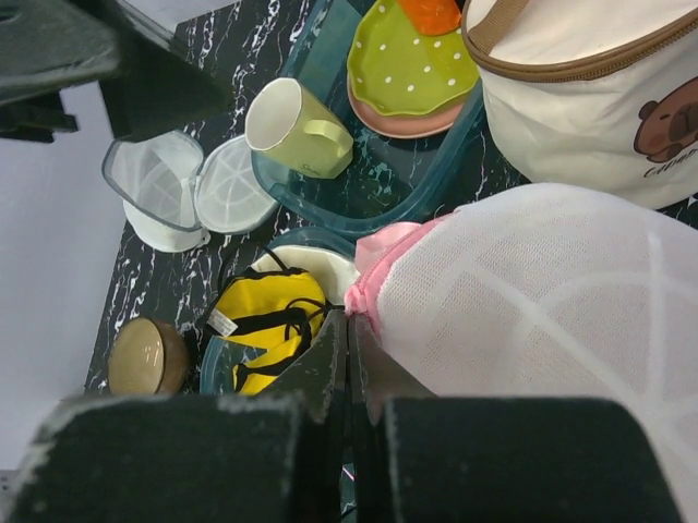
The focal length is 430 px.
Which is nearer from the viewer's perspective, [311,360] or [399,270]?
[311,360]

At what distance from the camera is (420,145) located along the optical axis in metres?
0.476

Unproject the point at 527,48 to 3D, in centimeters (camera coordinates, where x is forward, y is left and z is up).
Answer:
(24.6, -10.1, 12.7)

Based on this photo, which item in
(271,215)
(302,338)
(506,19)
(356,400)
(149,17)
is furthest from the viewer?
(149,17)

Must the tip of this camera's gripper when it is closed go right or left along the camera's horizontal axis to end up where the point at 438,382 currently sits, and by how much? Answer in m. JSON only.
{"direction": "right", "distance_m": 0.029}

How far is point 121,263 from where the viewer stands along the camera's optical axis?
0.761 meters

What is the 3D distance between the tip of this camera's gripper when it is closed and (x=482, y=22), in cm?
22.7

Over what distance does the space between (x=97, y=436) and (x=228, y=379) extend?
1.568 feet

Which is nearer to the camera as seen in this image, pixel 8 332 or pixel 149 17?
pixel 8 332

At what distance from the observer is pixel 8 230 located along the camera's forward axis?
68.6 cm

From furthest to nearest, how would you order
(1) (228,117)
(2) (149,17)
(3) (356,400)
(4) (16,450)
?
1. (2) (149,17)
2. (4) (16,450)
3. (1) (228,117)
4. (3) (356,400)

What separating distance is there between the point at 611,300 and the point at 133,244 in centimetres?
77.6

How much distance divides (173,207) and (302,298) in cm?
31.8

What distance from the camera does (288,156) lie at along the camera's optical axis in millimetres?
450

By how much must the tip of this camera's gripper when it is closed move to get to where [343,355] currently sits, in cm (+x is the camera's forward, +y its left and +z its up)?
(-4.6, 0.1, -0.2)

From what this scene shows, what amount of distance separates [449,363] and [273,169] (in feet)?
1.313

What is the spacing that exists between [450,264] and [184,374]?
0.533 metres

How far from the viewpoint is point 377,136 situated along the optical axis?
0.509m

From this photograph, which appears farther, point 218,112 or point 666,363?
point 218,112

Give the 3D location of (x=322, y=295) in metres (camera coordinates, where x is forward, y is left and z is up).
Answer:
(0.422, 0.031, -0.029)

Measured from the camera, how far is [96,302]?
2.586 feet

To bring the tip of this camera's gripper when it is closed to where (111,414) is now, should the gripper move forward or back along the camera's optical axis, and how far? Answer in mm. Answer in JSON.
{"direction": "back", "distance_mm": 116}

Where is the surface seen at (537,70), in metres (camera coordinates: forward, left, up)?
(0.232, -0.101, 0.108)

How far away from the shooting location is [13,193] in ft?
2.250

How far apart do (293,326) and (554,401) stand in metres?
0.397

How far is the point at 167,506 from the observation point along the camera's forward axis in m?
0.029

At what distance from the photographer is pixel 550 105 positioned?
0.265 metres
